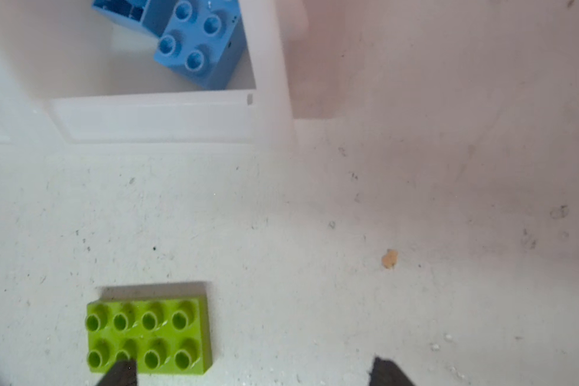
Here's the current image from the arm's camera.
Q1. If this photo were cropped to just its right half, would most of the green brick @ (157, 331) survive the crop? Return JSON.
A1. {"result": "no"}

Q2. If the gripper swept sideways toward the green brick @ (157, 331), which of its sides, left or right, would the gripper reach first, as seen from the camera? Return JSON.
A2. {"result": "right"}

